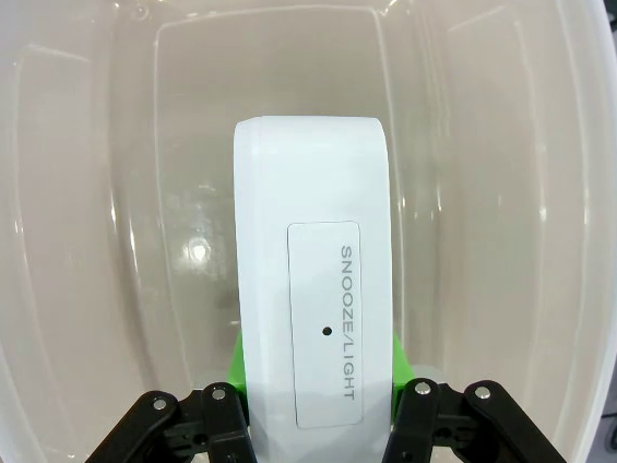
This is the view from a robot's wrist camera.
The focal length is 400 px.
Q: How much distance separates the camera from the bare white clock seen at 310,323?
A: The camera is 10.7 cm from the bare white clock seen at 310,323.
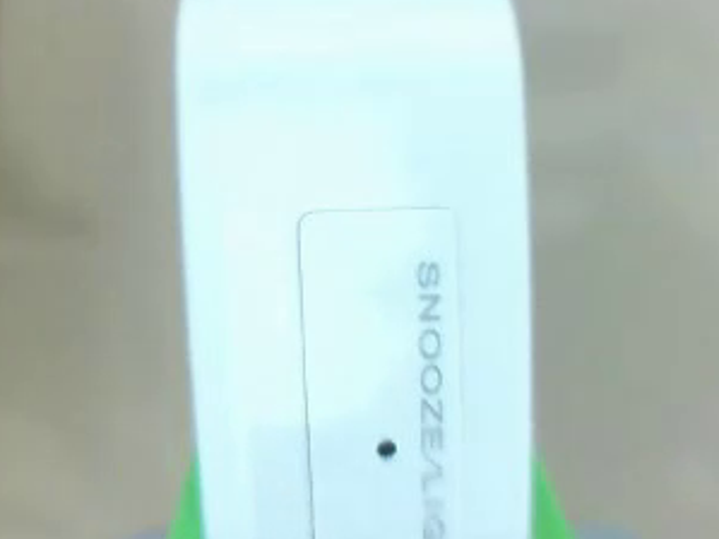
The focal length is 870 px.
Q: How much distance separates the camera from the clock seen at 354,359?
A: The camera is 10.5 cm from the clock seen at 354,359.
